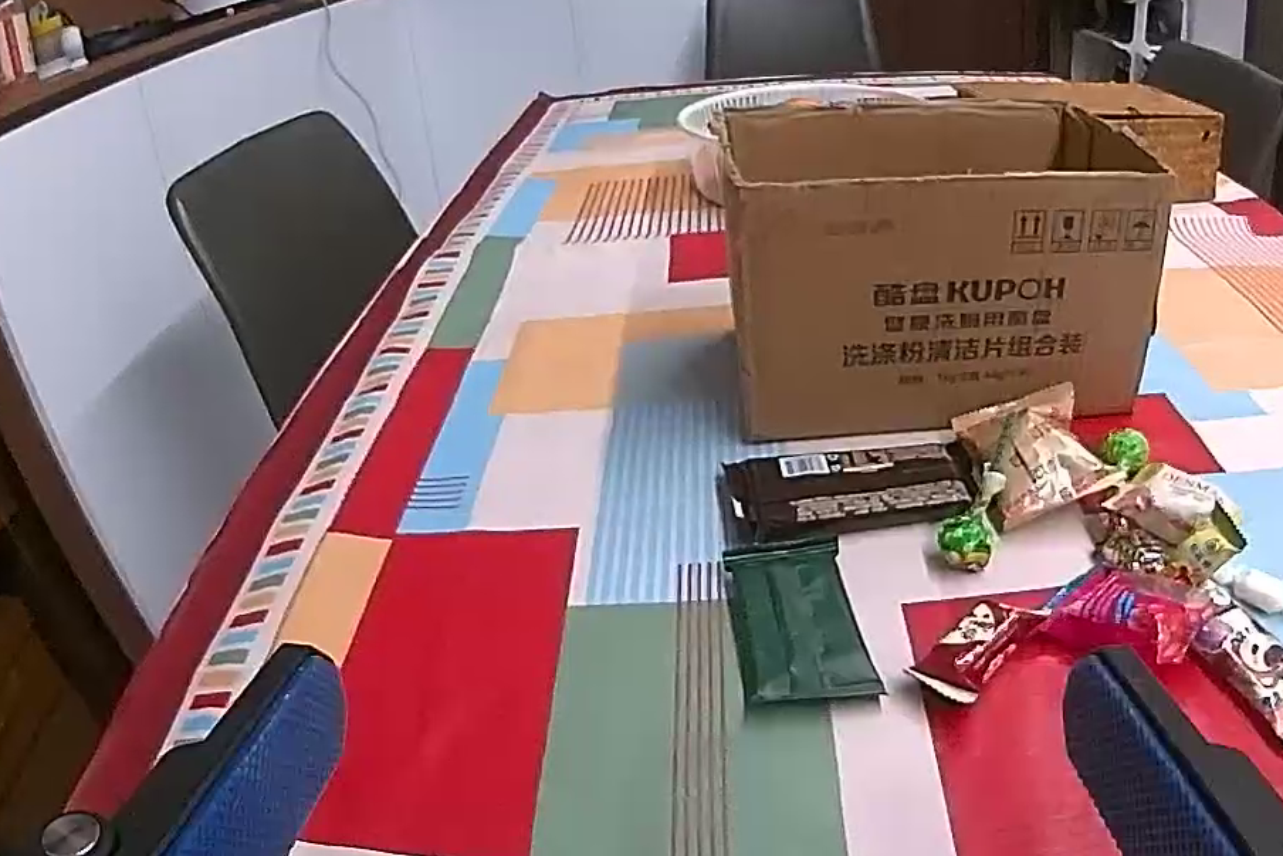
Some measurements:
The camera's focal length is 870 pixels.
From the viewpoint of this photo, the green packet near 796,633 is 34 cm away.
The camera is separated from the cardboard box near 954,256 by 41 cm.
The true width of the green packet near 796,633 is 5 cm.
